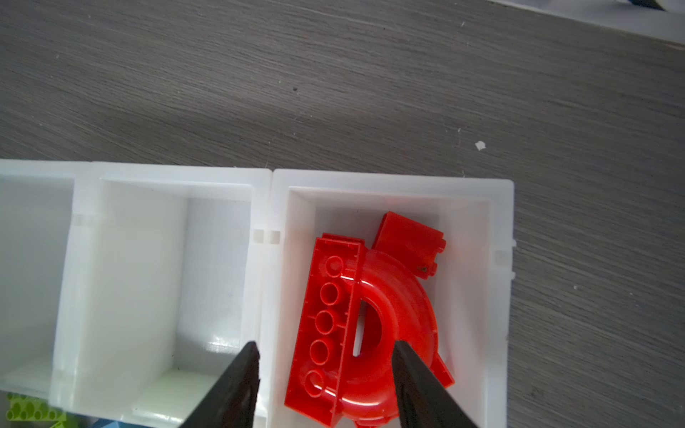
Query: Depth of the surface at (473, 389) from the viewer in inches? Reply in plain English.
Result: It's about 4.7 in away.
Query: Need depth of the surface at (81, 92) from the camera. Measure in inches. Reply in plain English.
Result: 10.0 in.
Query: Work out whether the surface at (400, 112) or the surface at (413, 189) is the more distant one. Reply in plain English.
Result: It's the surface at (400, 112).
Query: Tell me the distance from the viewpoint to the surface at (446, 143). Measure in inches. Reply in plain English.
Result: I'd say 7.6 in.
